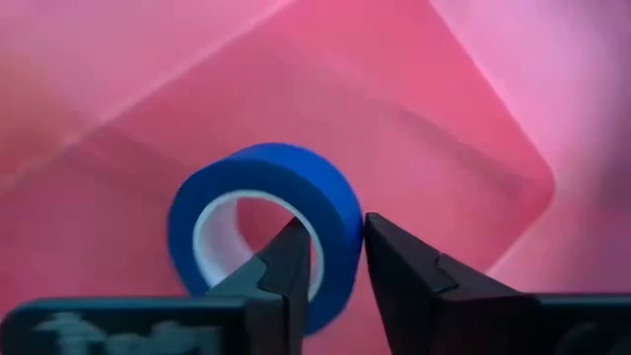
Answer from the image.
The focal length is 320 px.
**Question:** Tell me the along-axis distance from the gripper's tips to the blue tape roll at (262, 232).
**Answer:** 0.029 meters in the pointing direction.

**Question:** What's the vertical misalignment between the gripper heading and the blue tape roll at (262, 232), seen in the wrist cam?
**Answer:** Estimate: 0.018 meters down.

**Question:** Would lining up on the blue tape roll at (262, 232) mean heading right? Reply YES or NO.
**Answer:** NO

